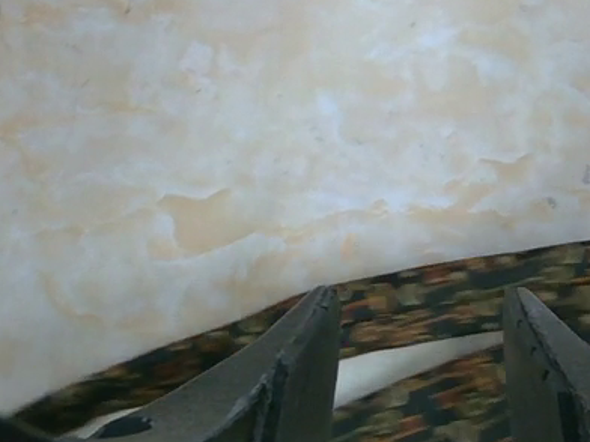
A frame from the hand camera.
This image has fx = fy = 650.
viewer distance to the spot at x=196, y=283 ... 29.5 centimeters
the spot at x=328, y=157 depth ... 31.0 centimeters
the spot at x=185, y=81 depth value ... 31.8 centimeters
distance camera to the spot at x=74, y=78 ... 31.7 centimeters
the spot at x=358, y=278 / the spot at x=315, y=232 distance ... 2.9 centimeters
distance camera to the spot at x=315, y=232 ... 30.1 centimeters
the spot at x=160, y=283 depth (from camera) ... 29.4 centimeters
